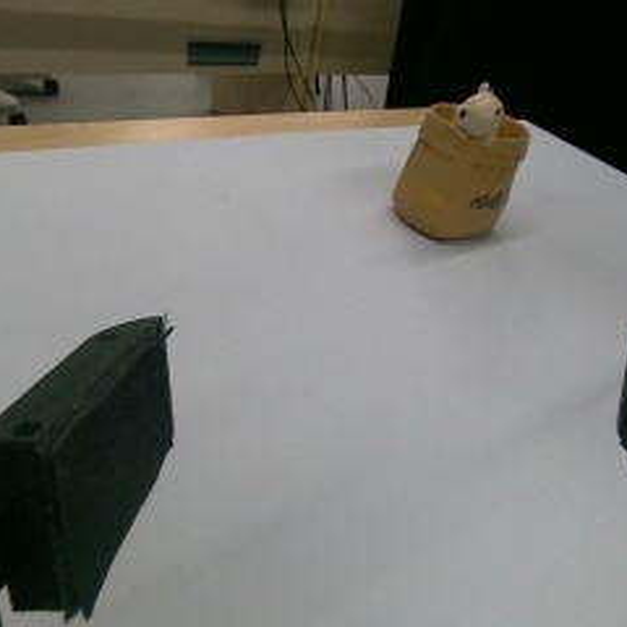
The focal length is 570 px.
> What width must the gripper clear to close on the cup seen at <463, 178>? (in meters)
0.070
> Depth estimate for the cup seen at <463, 178>, please. (in meters)
0.376
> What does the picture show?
A gripper's view of a white tabletop with a tan sack-shaped container that has a little animal figure at its rim.
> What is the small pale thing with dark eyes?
A little animal figure
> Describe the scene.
A tan, sack-shaped container with a small pale animal figure peeking over its rim stands on a white surface with a wooden edge. Dark gripper fingers show at the left and right edges of the view. Behind the table are some cables, a beige panel and a black area.
